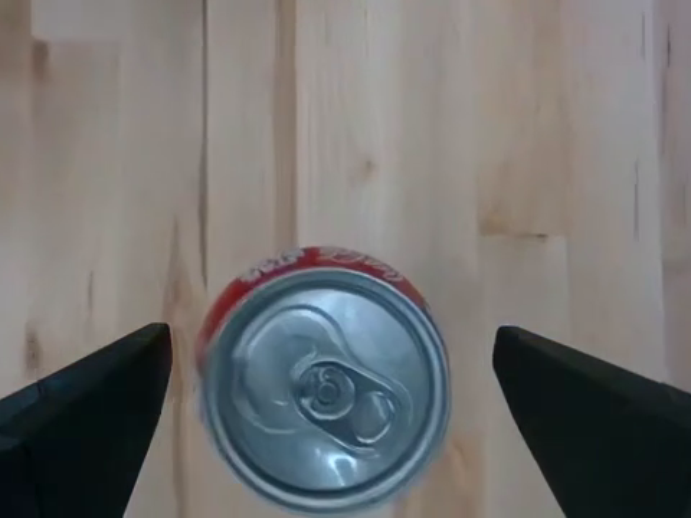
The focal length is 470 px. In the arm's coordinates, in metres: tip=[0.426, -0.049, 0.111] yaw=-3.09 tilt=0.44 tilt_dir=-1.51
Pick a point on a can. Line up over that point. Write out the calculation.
Can: at (321, 359)
Spot straight below the gripper: (335, 345)
Offset right in the image: about -0.005 m
Offset up in the image: about -0.002 m
Image right, in the arm's axes = (cos(yaw), sin(yaw)) = (cos(-3.09), sin(-3.09)) = (-0.999, -0.052)
Image up, in the arm's axes = (-sin(yaw), cos(yaw)) = (0.052, -0.999)
Move = offset right * image right + offset up * image up = -0.005 * (-0.999, -0.052) + (-0.002) * (0.052, -0.999) = (0.005, 0.002) m
Goal = tip + move = (0.426, -0.049) + (0.005, 0.002) = (0.431, -0.047) m
Distance to move = sqrt(0.005^2 + 0.002^2) = 0.005 m
Lined up before the move (within 0.02 m)? 0.005 < 0.02, so yes
